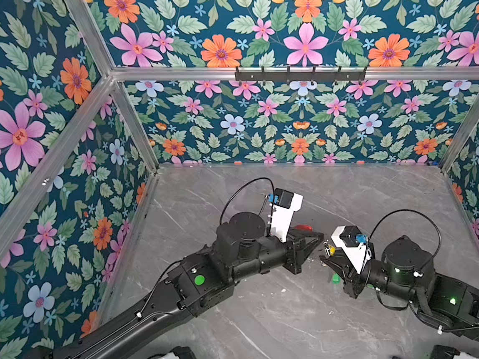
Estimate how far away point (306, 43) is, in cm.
89.3
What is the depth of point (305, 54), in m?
0.92
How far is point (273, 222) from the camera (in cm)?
54.7
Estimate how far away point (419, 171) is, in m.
1.22
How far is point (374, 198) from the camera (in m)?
1.13
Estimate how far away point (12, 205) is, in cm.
62.0
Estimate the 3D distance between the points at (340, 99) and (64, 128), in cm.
81.0
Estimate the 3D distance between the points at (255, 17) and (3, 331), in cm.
93.1
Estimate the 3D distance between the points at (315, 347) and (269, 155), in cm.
71.7
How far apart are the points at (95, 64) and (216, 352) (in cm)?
89.2
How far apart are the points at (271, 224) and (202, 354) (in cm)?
48.6
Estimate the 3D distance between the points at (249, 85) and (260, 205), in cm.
41.3
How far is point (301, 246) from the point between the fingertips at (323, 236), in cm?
9.7
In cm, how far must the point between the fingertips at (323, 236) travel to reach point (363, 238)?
9.7
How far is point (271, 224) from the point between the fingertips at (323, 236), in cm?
12.7
